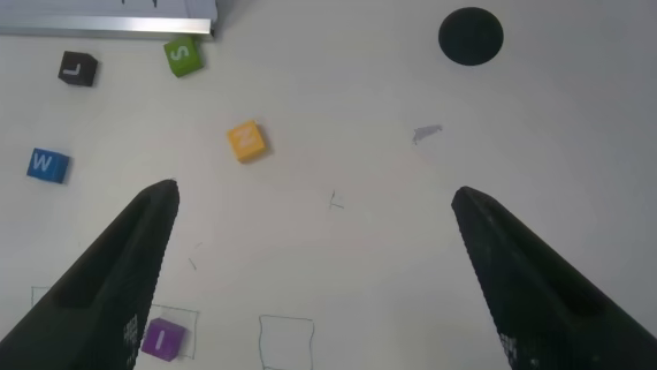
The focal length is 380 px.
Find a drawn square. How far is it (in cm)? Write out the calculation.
Pixel: (287, 332)
Endpoints: (259, 343), (311, 344)
Size in the image = √((311 − 259)² + (344 − 343)²) = 52 px
Real size ≈ 4.7 cm
Distance from the camera = focal length × real size / size in the image = 380 × 4.7 / 52 = 34.3 cm
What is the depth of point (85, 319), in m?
0.07
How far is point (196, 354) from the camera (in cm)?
34.7
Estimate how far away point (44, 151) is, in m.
0.37
